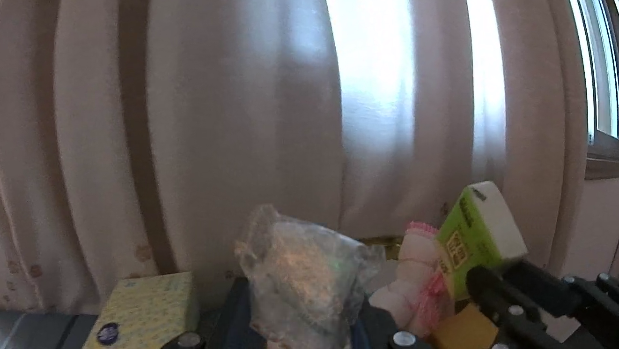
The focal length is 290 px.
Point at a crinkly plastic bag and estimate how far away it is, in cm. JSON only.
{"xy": [308, 274], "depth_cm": 10.1}
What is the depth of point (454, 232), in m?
0.151
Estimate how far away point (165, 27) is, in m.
0.211
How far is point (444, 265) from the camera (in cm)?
16.1
